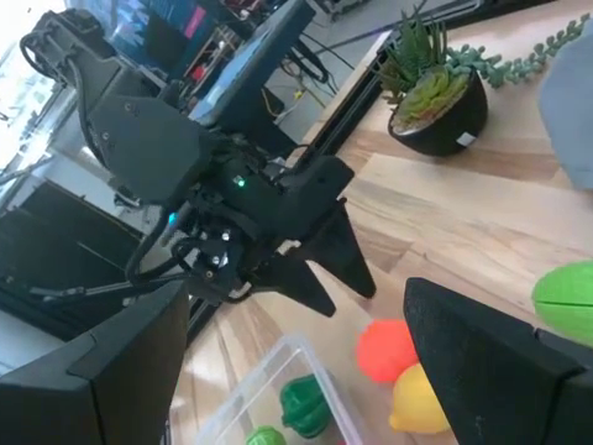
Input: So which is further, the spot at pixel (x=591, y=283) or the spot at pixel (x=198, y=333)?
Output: the spot at pixel (x=198, y=333)
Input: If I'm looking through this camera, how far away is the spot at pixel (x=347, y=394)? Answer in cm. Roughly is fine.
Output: Around 37cm.
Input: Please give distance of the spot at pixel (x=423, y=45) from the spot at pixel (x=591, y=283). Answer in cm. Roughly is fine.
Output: Looks like 30cm.
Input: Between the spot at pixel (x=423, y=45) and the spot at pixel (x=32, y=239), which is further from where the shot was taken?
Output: I think the spot at pixel (x=32, y=239).
